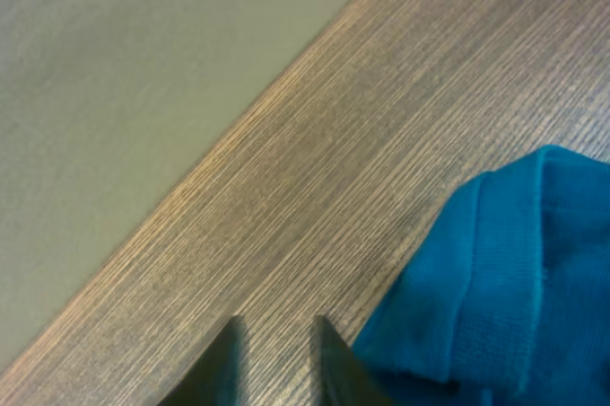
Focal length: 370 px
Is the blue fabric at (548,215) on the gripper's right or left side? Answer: Right
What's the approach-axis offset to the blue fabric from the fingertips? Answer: About 0.053 m
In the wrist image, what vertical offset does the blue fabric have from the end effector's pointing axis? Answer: Up by 0.006 m
